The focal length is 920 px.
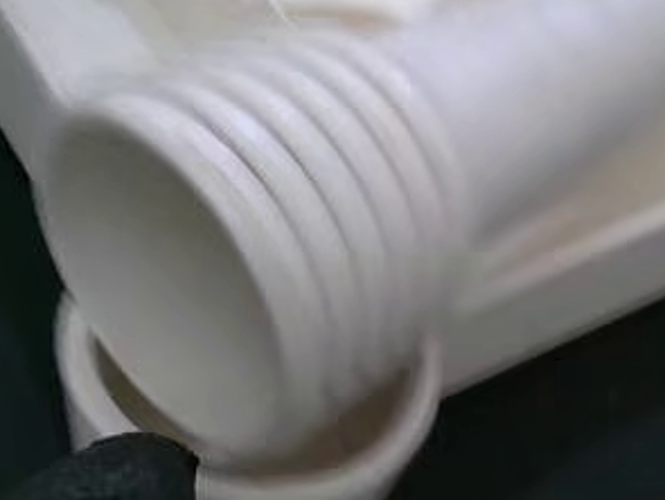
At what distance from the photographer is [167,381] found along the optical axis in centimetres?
11.7

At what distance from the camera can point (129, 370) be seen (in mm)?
123

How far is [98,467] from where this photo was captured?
8.3 cm

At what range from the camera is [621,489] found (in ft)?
0.59

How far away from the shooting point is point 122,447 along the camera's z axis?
89 mm

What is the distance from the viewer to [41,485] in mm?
79

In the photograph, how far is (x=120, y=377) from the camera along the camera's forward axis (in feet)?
0.42

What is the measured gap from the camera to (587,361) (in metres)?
0.20
